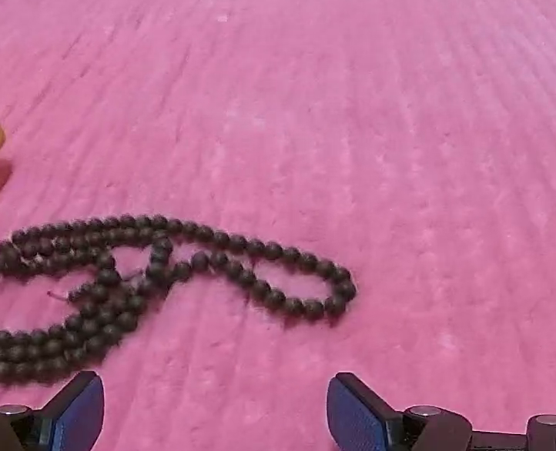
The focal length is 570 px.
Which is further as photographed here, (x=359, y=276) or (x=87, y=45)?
(x=87, y=45)

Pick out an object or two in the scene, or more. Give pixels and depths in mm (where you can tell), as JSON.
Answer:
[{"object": "pink bed", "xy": [370, 98], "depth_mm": 348}, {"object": "dark bead necklace", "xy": [107, 298]}]

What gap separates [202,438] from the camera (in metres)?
0.182

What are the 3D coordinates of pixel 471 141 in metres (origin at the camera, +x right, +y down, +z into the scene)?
(0.108, -0.046, 0.304)

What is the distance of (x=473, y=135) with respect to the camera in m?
0.309

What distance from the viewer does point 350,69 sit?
0.378 m

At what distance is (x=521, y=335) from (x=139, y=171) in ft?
0.689

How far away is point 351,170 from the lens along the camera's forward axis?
11.46 inches

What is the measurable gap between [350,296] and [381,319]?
1.6 cm

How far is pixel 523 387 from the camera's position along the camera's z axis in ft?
0.607

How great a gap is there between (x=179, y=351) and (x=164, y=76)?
243mm

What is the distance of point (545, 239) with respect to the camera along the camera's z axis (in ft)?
0.791

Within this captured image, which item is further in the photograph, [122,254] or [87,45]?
[87,45]

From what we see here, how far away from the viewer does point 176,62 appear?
41.4 cm

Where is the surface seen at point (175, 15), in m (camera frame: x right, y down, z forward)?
(-0.090, -0.194, 0.499)

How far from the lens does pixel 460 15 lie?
1.466 feet

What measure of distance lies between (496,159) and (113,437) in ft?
0.752

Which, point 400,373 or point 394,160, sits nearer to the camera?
point 400,373
